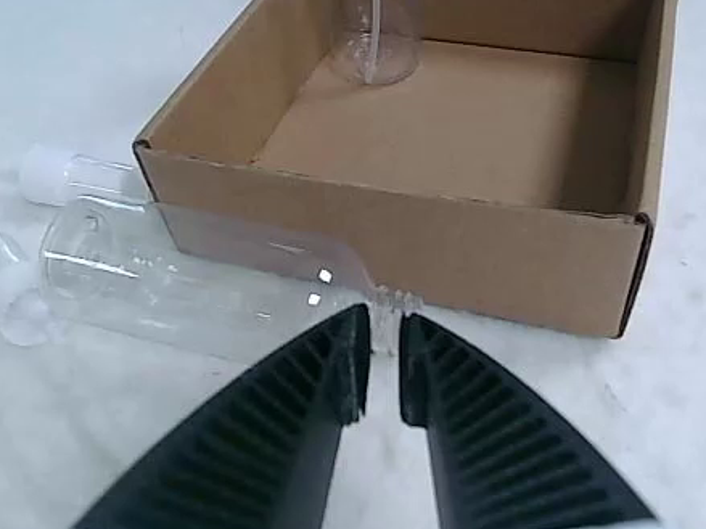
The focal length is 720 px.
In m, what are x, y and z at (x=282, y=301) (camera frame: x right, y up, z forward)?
(-0.025, -0.013, 0.259)

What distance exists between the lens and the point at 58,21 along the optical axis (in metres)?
0.42

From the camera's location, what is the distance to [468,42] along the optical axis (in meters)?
0.37

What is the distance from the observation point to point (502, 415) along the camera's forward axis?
0.355ft

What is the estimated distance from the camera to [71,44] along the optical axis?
399 millimetres

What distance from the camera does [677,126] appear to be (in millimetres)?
321

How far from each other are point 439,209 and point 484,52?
18.3 cm

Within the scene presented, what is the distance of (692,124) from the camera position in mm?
321

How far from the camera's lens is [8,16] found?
1.388 ft

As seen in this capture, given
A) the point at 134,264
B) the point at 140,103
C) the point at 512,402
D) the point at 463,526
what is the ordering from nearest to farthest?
the point at 463,526, the point at 512,402, the point at 134,264, the point at 140,103

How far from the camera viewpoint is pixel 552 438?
0.332ft

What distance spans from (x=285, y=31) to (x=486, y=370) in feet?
0.84

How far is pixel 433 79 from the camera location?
0.36 m

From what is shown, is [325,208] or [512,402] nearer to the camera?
[512,402]

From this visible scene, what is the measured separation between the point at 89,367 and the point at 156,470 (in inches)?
6.62

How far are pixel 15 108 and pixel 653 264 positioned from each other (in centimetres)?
30.0

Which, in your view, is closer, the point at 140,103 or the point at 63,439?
the point at 63,439

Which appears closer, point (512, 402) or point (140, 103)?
point (512, 402)

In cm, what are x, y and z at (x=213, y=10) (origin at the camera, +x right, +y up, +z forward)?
(-7.9, 14.5, 41.8)

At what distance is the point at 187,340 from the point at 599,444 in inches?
5.49

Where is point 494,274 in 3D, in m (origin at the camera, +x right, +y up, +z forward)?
(0.045, -0.003, 0.230)

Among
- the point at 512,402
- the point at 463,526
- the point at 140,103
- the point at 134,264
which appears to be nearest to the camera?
the point at 463,526

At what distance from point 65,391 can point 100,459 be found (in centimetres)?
3.0
